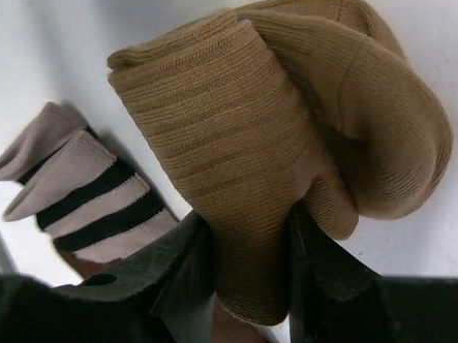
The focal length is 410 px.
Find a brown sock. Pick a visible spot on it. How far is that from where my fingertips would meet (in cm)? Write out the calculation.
Where the fingertips would meet: pixel (253, 204), depth ≈ 14.9 cm
Brown sock: pixel (223, 119), depth ≈ 10.5 cm
Ahead = object depth - fingertip depth = 10.5 - 14.9 = -4.4 cm
Right of the fingertips ≈ -0.6 cm
Down from the fingertips ≈ -2.7 cm
Straight-line distance = sqrt(ahead^2 + right^2 + down^2) = sqrt((-4.4)^2 + (-0.6)^2 + (-2.7)^2) = 5.2 cm
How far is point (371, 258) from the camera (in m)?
0.16
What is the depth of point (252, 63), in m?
0.10
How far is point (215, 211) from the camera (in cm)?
11.3
